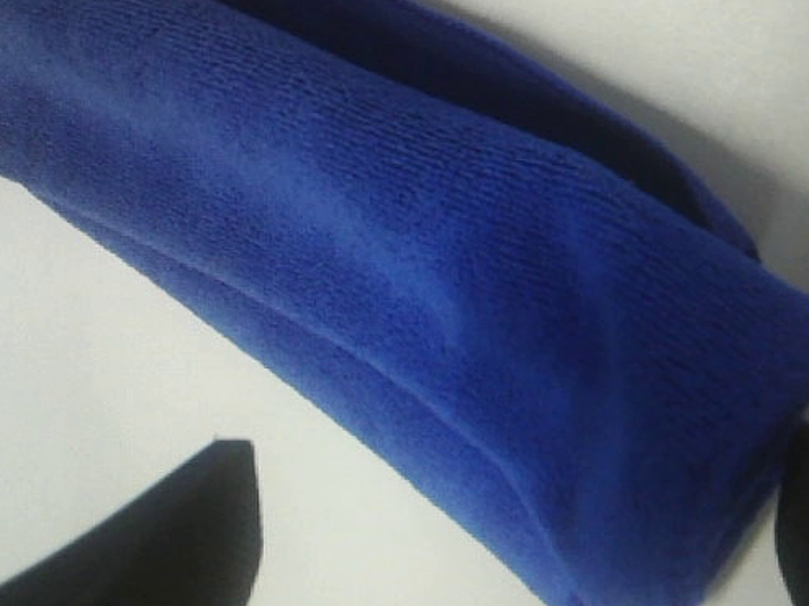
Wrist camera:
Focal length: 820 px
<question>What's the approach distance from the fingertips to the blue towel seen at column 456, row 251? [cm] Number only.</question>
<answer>1.3</answer>
